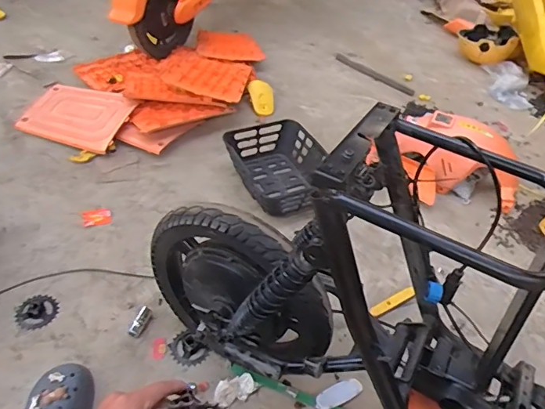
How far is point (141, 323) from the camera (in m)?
1.01
